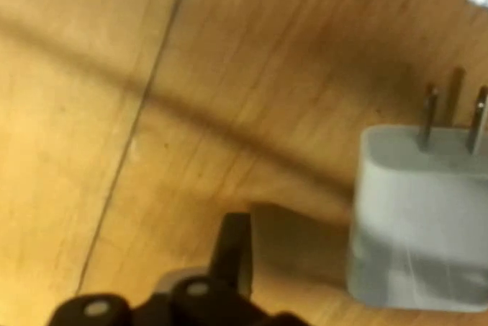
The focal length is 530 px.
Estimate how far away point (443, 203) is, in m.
0.128
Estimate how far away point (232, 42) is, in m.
0.132
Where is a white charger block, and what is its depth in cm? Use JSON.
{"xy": [440, 195], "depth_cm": 12.7}
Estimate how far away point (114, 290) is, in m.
0.178
